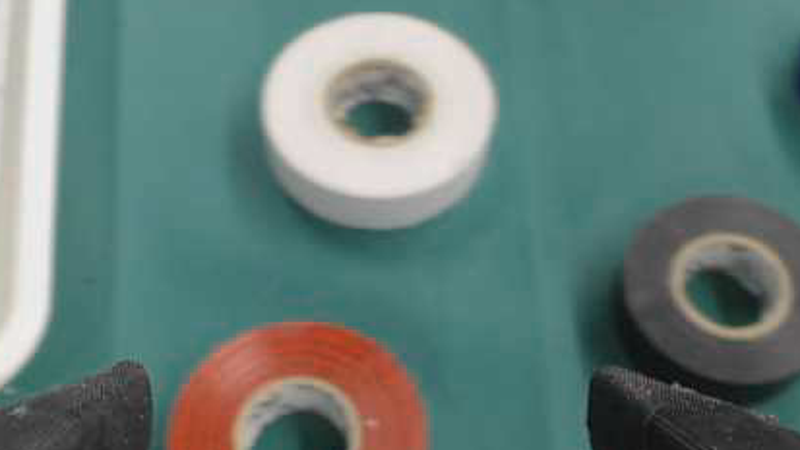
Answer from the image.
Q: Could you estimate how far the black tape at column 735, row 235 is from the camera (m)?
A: 0.39 m
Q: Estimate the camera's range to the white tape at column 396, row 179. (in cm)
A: 40 cm
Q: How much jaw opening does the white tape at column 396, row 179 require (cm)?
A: 8 cm
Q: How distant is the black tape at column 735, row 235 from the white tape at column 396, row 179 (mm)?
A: 109 mm
